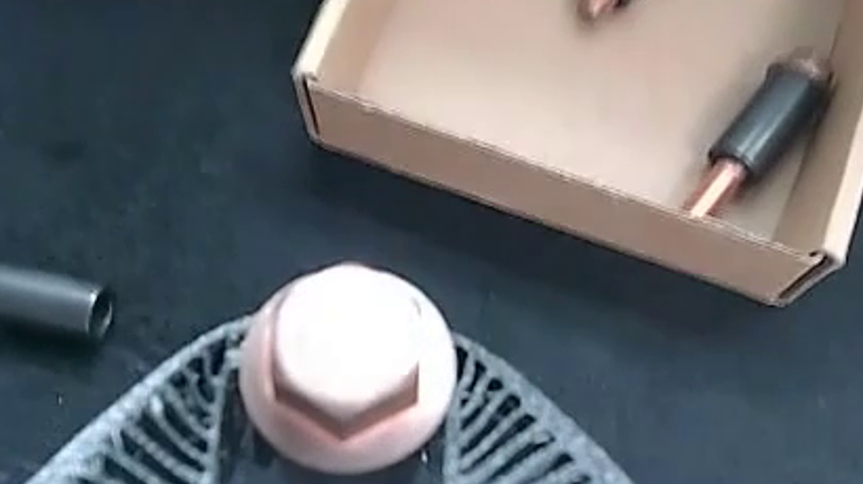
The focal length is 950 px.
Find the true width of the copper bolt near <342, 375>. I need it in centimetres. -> 2.5 centimetres
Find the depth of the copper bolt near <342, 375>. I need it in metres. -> 0.106 metres
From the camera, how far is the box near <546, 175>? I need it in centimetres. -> 25.6 centimetres
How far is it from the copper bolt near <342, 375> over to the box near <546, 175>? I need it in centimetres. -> 16.0 centimetres
